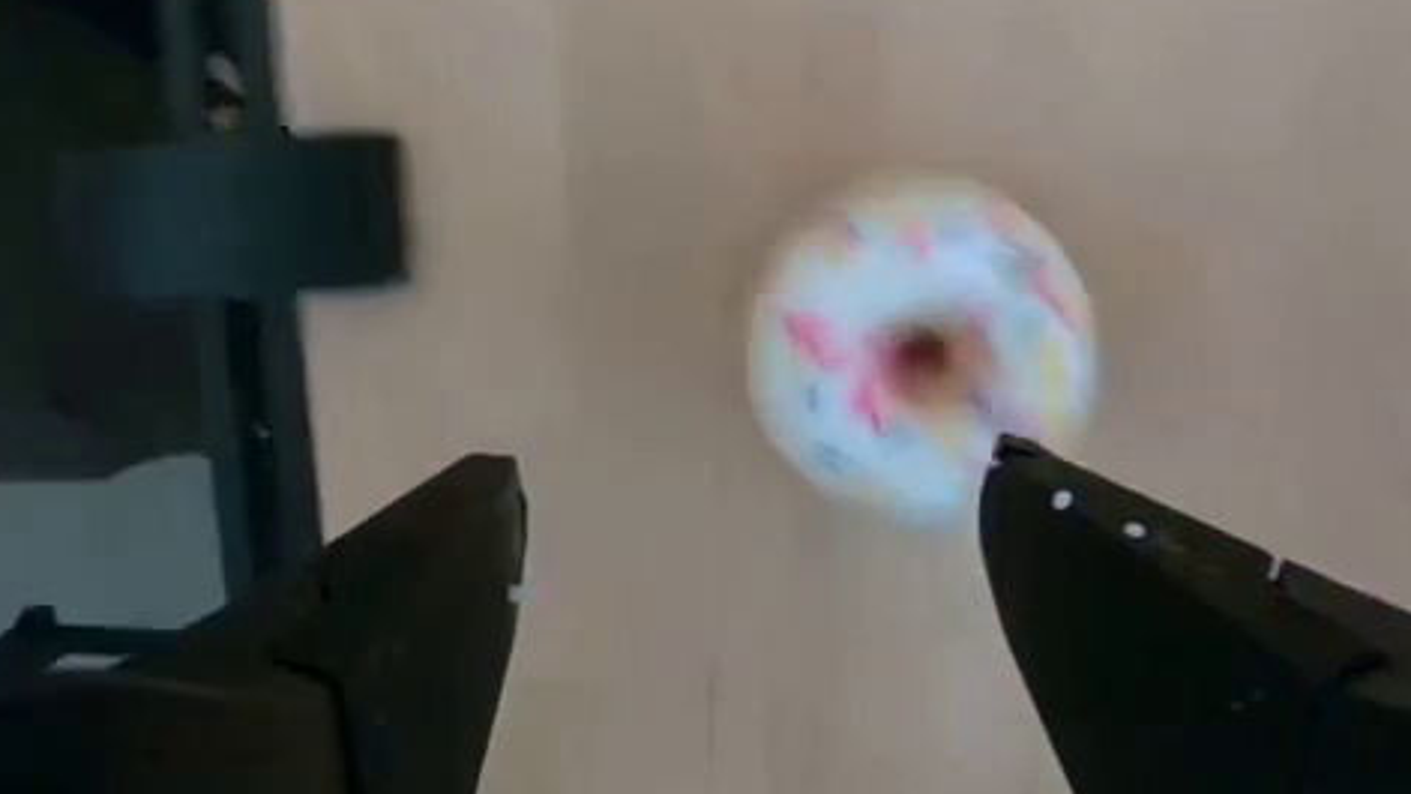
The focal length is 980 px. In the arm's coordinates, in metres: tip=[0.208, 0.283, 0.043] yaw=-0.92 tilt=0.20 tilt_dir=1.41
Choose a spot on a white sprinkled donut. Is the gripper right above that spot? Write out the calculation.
White sprinkled donut: pixel (921, 346)
Where the gripper would land: (764, 396)
Error right in the image ≈ 0.022 m
Error up in the image ≈ 0.007 m
Image right, in the arm's axes = (cos(yaw), sin(yaw)) = (cos(-0.92), sin(-0.92)) = (0.606, -0.796)
Image up, in the arm's axes = (-sin(yaw), cos(yaw)) = (0.796, 0.606)
Move = error right · image right + error up · image up = 0.022 · (0.606, -0.796) + 0.007 · (0.796, 0.606) = (0.019, -0.013) m
Goal = tip + move = (0.208, 0.283) + (0.019, -0.013) = (0.227, 0.270) m
Length of the move = √(0.019² + (-0.013)²) = 0.023 m
Lined up (within 0.02 m)? 0.023 ≥ 0.02, so no
